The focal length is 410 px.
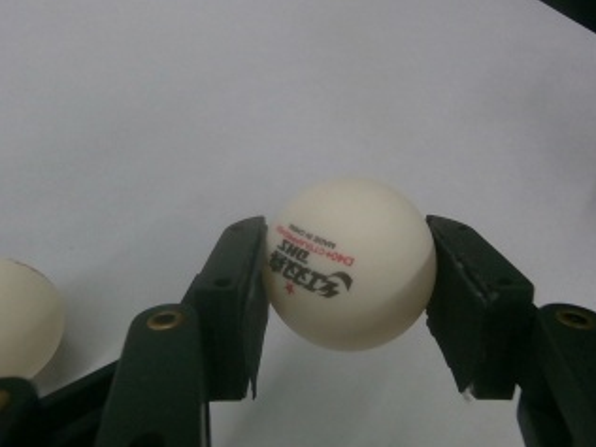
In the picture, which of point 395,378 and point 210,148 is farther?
point 210,148

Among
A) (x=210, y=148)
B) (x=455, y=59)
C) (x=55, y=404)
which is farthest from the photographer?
(x=455, y=59)

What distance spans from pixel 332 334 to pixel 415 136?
18.6 centimetres

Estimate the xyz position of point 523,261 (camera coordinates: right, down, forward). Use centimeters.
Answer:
(11.4, 1.9, 20.4)

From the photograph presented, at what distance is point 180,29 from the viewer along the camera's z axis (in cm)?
23.8

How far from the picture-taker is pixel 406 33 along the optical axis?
0.29 metres

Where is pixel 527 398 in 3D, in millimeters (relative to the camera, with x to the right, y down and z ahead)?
(39, 30, 69)

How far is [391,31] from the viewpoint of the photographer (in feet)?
0.94

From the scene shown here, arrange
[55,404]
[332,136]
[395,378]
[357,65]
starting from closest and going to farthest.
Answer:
[55,404] < [395,378] < [332,136] < [357,65]

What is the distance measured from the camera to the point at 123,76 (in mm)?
209

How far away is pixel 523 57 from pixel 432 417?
0.925 ft

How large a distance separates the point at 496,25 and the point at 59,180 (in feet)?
1.10

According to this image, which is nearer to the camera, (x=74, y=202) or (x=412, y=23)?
(x=74, y=202)

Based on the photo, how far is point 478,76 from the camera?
0.925ft

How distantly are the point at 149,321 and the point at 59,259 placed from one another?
109mm

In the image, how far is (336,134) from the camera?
0.727ft

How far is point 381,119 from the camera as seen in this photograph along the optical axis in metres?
0.24

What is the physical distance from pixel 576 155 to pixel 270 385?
243mm

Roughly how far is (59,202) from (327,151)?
0.409 ft

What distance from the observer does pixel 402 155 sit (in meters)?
0.23

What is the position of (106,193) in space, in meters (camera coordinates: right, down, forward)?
(-0.080, -0.013, 0.173)

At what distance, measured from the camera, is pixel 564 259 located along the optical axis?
21.2 cm

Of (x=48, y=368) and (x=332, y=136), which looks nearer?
(x=48, y=368)
